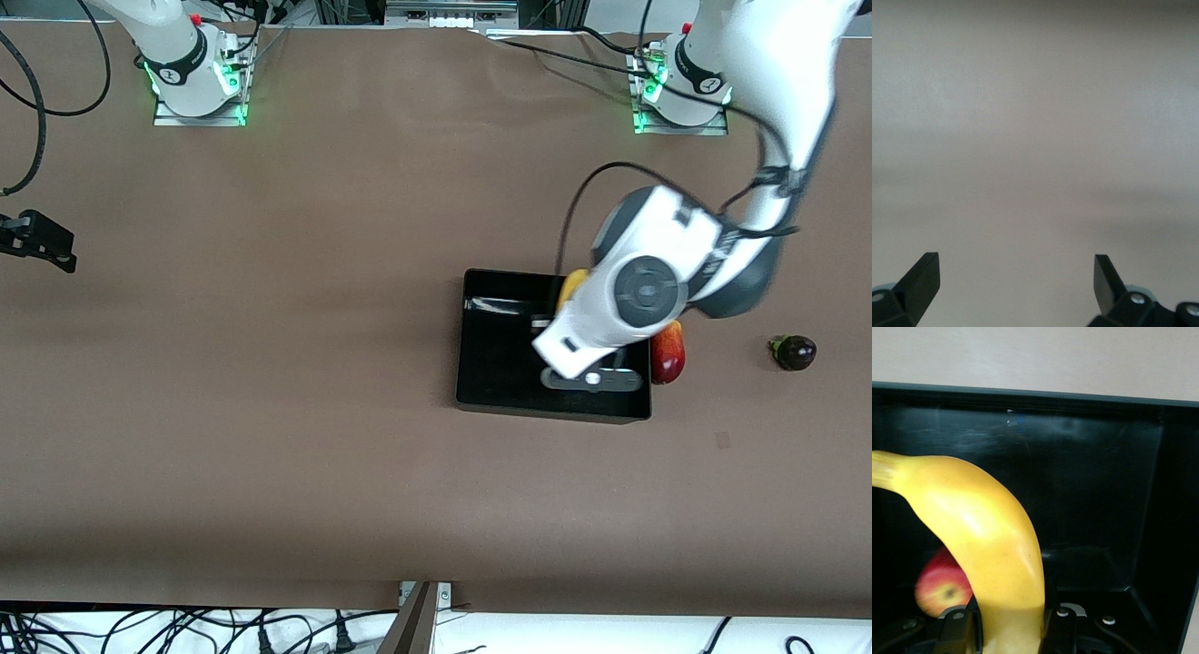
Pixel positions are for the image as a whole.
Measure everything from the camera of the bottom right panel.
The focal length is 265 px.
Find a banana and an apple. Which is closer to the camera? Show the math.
Banana: at (984, 545), depth ≈ 11.4 cm
Apple: at (940, 589), depth ≈ 25.6 cm
Depths: 11.4 < 25.6
Closer to the camera: banana
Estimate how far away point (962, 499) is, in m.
0.114
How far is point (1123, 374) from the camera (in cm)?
26.2
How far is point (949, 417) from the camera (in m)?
0.267
